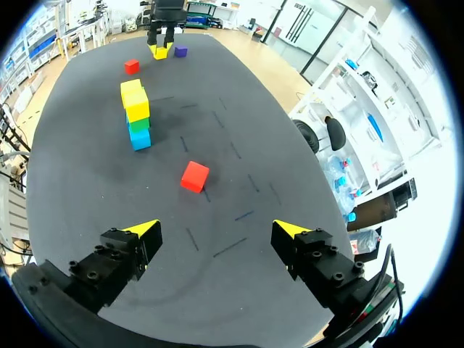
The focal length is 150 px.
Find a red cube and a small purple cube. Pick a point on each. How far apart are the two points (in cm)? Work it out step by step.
Red cube: at (196, 174), depth ≈ 20.4 cm
Small purple cube: at (181, 50), depth ≈ 35.3 cm
Difference across the image ≈ 38.0 cm
Depth difference = 35.3 − 20.4 = 14.9 cm
Straight-line distance = √(difference across the image² + depth difference²) = √(38.0² + 14.9²) = 40.8 cm
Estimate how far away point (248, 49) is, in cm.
221.6
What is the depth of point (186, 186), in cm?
21.5
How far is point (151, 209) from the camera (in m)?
0.194
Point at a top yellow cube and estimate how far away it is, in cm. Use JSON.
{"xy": [134, 85], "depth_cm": 16.5}
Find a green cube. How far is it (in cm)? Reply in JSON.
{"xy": [141, 125], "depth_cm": 18.7}
